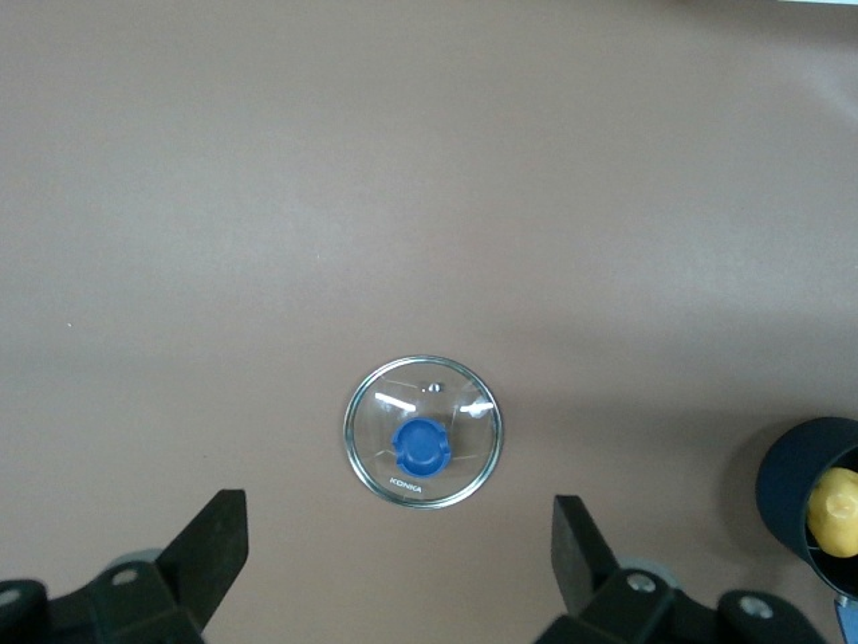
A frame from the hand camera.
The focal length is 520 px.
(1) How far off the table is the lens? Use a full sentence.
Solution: The lens's height over the table is 0.561 metres.
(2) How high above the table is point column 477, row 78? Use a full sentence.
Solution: Point column 477, row 78 is 0.000 metres above the table.
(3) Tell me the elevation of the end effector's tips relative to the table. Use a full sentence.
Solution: The tool tip's height over the table is 0.403 metres.
